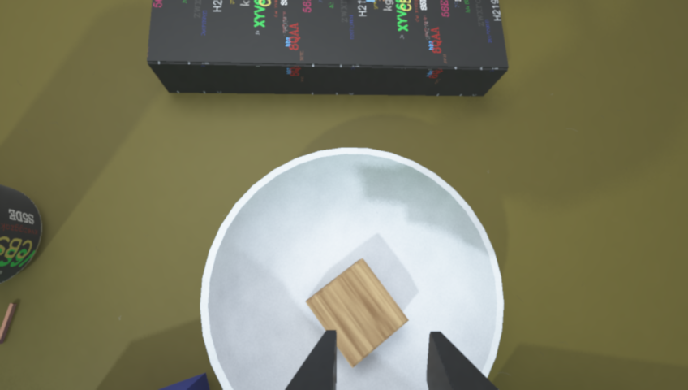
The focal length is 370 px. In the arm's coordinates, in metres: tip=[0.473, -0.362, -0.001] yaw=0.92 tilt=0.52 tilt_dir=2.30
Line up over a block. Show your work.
Block: pixel (357, 311)
Going straight down, the gripper lands at: (354, 327)
Offset right in the picture ≈ 0.002 m
Offset up in the picture ≈ 0.008 m
Picture right, in the arm's axes = (cos(yaw), sin(yaw)) = (cos(0.92), sin(0.92)) = (0.606, 0.796)
Picture up, in the arm's axes = (-sin(yaw), cos(yaw)) = (-0.796, 0.606)
Move = offset right × picture right + offset up × picture up = 0.002 × (0.606, 0.796) + 0.008 × (-0.796, 0.606) = (-0.005, 0.006) m
New position = tip + move = (0.473, -0.362) + (-0.005, 0.006) = (0.468, -0.356) m
Length of the move = √((-0.005)² + 0.006²) = 0.008 m
Lined up before the move (within 0.02 m)? 0.008 < 0.02, so yes
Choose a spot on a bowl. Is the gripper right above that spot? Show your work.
Bowl: pixel (324, 239)
Going straight down, the gripper lands at: (354, 327)
Offset right in the picture ≈ -0.014 m
Offset up in the picture ≈ 0.045 m
Picture right, in the arm's axes = (cos(yaw), sin(yaw)) = (cos(0.92), sin(0.92)) = (0.606, 0.796)
Picture up, in the arm's axes = (-sin(yaw), cos(yaw)) = (-0.796, 0.606)
Move = offset right × picture right + offset up × picture up = -0.014 × (0.606, 0.796) + 0.045 × (-0.796, 0.606) = (-0.044, 0.016) m
New position = tip + move = (0.473, -0.362) + (-0.044, 0.016) = (0.429, -0.346) m
Length of the move = √((-0.044)² + 0.016²) = 0.047 m
Lined up (within 0.02 m)? 0.047 ≥ 0.02, so no
